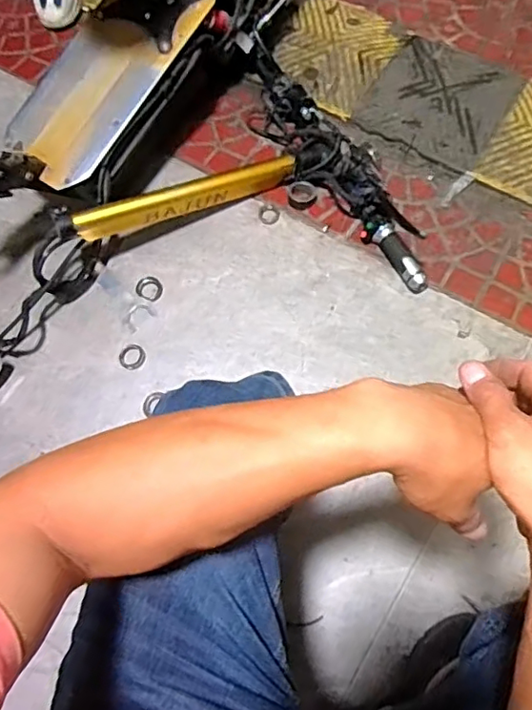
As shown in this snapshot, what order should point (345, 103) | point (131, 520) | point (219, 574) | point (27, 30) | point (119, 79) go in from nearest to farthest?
point (131, 520) < point (219, 574) < point (119, 79) < point (345, 103) < point (27, 30)

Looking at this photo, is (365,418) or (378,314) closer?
(365,418)

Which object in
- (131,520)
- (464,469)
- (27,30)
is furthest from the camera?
(27,30)

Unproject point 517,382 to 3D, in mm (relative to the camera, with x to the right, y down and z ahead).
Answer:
(189, 21, 442)

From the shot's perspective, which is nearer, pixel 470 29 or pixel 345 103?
pixel 345 103

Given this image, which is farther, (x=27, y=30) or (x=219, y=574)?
(x=27, y=30)

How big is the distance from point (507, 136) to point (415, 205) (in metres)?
0.230

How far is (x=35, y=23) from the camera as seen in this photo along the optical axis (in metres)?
1.265

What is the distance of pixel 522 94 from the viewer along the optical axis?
1130mm

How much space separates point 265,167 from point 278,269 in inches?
7.71

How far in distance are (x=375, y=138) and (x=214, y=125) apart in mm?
313

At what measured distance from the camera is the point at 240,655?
456mm

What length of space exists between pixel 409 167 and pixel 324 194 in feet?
0.575

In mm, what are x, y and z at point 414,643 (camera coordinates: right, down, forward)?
(208, 406, 817)

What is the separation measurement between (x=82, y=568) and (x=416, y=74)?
112.7cm

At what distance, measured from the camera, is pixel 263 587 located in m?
0.456

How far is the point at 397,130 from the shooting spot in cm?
111.6

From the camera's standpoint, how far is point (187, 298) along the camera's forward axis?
1010 mm

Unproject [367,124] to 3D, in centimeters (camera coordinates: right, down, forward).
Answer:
(19.5, -44.3, 112.1)

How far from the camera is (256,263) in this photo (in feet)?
3.367

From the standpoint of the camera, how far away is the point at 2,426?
958 mm

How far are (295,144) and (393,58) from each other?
0.291 m

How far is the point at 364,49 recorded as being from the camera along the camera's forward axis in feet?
3.867
